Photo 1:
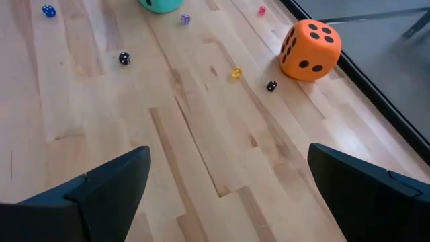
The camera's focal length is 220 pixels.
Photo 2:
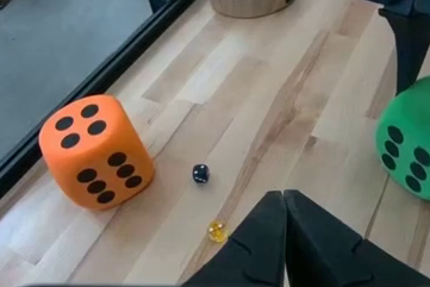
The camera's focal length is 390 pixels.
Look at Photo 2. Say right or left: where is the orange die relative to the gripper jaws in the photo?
Left

